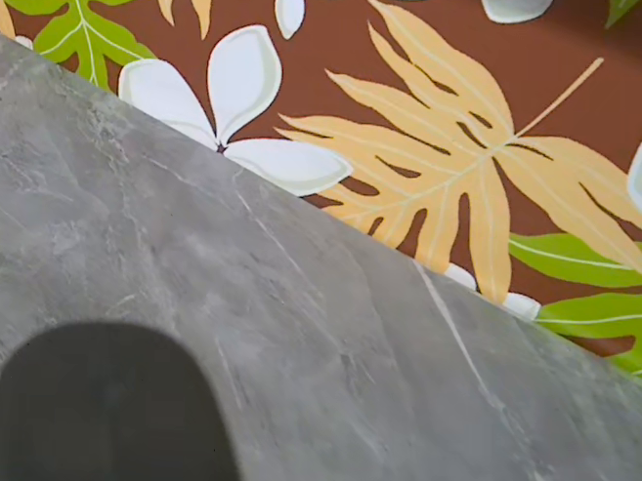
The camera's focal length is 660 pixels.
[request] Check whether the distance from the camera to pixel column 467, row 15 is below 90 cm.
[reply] yep
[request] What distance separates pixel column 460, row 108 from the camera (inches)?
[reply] The estimated depth of pixel column 460, row 108 from the camera is 20.7 in.
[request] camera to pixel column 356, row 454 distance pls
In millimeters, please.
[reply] The camera sees pixel column 356, row 454 at a depth of 437 mm.
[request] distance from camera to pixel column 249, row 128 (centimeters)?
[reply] The camera is separated from pixel column 249, row 128 by 59.7 cm.
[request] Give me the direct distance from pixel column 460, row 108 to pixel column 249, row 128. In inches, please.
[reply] The distance of pixel column 460, row 108 from pixel column 249, row 128 is about 6.6 in.
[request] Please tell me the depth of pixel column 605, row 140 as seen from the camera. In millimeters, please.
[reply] In camera coordinates, pixel column 605, row 140 has a depth of 504 mm.
